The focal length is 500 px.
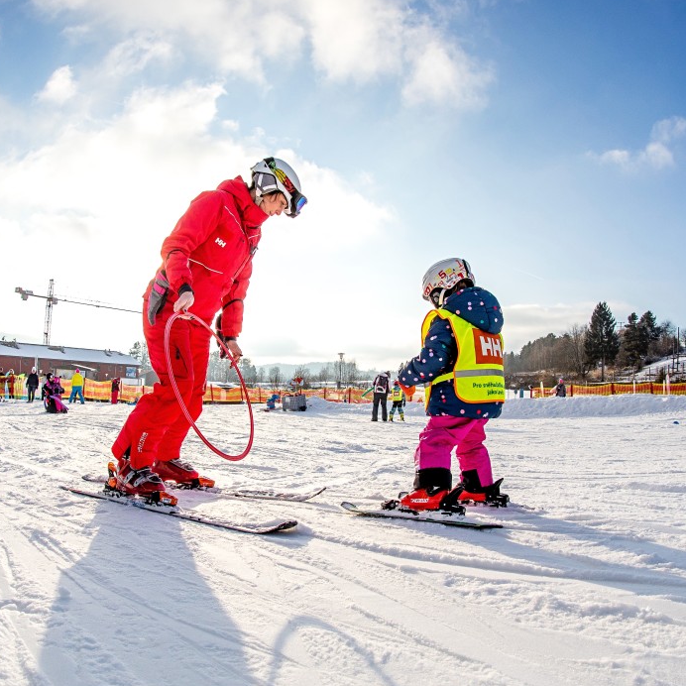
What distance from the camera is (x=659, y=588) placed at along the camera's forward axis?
167 centimetres

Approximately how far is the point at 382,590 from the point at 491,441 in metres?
7.02

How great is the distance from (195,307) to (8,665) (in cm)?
265

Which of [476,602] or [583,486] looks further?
[583,486]

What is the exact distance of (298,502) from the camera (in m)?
3.11

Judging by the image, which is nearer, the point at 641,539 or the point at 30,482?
the point at 641,539

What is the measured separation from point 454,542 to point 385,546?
1.19 feet

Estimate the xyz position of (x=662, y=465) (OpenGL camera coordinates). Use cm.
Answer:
(325, -125, -505)

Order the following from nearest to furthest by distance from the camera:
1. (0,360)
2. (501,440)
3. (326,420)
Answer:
(501,440)
(326,420)
(0,360)

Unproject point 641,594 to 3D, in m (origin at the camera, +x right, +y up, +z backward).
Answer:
(0.97, -0.82, -1.61)

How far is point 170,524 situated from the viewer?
8.26ft

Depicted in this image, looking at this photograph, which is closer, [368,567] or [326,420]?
[368,567]

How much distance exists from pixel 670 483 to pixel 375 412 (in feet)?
41.0

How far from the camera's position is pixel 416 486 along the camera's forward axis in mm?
3011

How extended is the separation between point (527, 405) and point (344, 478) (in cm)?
1808

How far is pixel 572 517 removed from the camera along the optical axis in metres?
2.71

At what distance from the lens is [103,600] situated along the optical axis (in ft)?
4.98

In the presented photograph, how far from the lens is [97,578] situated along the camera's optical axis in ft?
5.59

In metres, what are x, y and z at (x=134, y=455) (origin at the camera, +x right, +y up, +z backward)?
(-1.34, -0.73, -3.21)

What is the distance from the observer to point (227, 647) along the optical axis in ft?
4.03

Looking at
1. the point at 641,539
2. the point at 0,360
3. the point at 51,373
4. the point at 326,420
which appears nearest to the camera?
the point at 641,539

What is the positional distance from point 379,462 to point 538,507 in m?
2.23

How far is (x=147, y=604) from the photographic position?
149 cm
